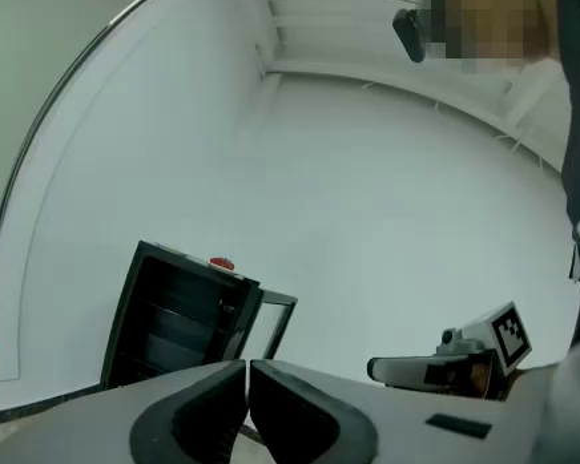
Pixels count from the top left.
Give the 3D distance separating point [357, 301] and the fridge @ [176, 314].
940 millimetres or so.
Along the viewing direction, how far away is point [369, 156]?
It's 1340 millimetres away.
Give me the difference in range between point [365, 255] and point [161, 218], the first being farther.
by 202 millimetres
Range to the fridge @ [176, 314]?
684 millimetres or so.
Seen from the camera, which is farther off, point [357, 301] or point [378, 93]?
The farther one is point [378, 93].
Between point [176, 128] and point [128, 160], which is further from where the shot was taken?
I think point [176, 128].
